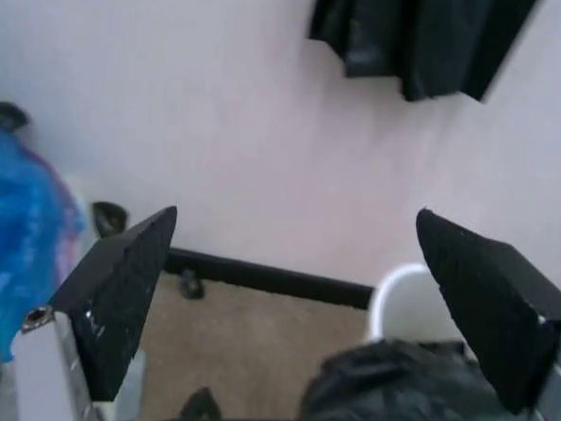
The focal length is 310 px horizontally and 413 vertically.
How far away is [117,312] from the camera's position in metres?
0.082

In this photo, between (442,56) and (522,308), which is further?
(442,56)

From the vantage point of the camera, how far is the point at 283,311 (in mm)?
651

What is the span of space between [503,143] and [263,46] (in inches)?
17.42

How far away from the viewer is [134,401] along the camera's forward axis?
437mm

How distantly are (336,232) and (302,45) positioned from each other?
28.6 cm

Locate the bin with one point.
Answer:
(404, 306)

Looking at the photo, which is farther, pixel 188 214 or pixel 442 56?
pixel 188 214

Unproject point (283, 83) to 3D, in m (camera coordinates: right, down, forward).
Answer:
(0.005, -0.144, 0.466)

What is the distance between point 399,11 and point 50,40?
46.3cm

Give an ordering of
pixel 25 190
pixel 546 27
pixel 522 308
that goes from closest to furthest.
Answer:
1. pixel 522 308
2. pixel 25 190
3. pixel 546 27

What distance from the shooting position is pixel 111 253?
0.087 m

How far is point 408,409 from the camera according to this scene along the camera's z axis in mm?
256

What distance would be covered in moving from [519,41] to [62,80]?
2.209 ft

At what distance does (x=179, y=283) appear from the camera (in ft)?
1.984

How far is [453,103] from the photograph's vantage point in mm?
509

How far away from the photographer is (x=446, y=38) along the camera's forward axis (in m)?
0.409

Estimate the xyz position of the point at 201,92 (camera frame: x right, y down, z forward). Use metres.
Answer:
(-0.119, -0.133, 0.460)
